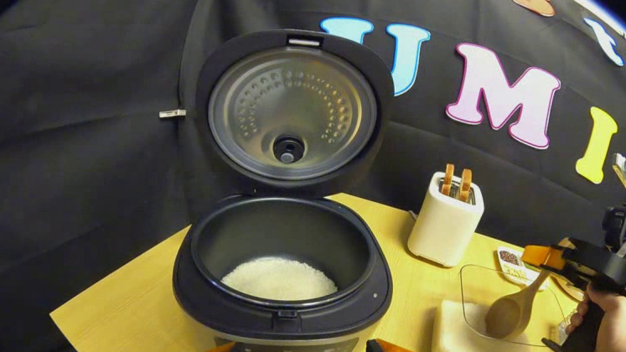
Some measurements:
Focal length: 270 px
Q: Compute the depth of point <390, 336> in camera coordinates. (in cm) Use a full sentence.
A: The distance between the lens and point <390, 336> is 30 cm.
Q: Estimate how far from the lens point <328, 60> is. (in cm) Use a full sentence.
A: From the viewpoint of this photo, point <328, 60> is 26 cm away.
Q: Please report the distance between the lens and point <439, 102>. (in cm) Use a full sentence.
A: The estimated depth of point <439, 102> from the camera is 70 cm.
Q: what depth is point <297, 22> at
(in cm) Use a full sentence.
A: The estimated depth of point <297, 22> from the camera is 76 cm.
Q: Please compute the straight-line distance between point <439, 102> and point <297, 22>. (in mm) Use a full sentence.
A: The distance from point <439, 102> to point <297, 22> is 538 mm.
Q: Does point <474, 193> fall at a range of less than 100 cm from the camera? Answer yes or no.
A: yes
